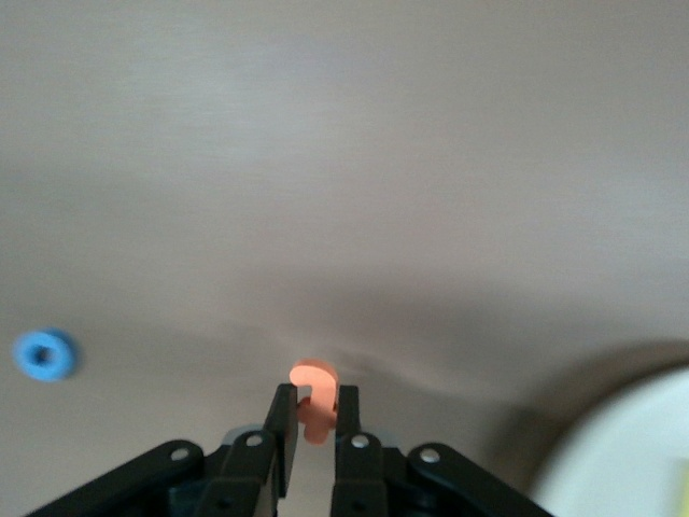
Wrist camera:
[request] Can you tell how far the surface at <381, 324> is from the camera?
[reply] about 20.7 centimeters
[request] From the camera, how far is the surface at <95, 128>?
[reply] about 19.8 centimeters
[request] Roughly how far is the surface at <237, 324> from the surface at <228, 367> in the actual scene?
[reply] about 2.3 centimeters
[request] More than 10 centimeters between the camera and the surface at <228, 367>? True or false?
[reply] true
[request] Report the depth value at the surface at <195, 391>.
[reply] about 21.3 centimeters
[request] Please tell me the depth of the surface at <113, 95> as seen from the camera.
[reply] about 19.6 centimeters
